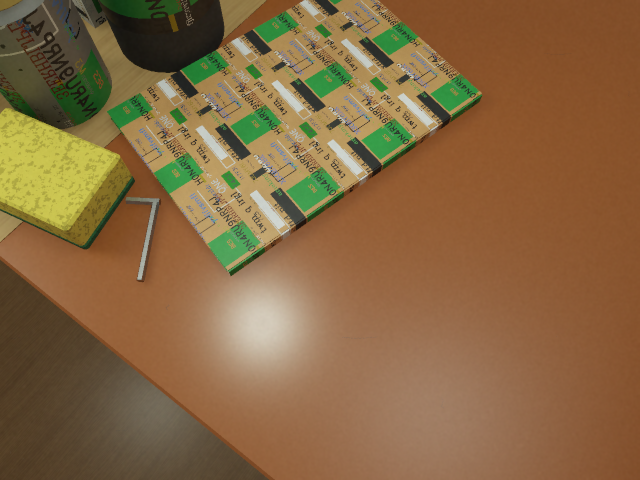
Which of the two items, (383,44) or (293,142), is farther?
(383,44)

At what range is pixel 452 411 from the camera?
1.039ft

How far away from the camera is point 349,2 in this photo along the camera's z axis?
436 millimetres

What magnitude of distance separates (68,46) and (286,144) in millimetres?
155

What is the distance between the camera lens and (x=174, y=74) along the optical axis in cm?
40.3

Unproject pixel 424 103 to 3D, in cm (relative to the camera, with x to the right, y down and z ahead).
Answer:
(7.9, -10.4, 39.5)

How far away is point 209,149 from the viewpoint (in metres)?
0.376

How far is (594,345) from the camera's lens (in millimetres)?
334

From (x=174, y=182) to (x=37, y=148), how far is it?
3.55 inches

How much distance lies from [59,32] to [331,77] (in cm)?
18.9

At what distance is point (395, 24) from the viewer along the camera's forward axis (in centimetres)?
42.7

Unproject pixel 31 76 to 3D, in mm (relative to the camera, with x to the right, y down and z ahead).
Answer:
(-186, -105, 335)

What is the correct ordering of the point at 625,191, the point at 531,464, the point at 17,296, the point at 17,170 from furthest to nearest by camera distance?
the point at 17,296
the point at 625,191
the point at 17,170
the point at 531,464

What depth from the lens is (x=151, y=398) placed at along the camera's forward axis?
46.62 inches

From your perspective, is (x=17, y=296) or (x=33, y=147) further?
(x=17, y=296)

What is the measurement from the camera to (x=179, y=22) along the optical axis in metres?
0.376

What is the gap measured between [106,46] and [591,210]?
398mm
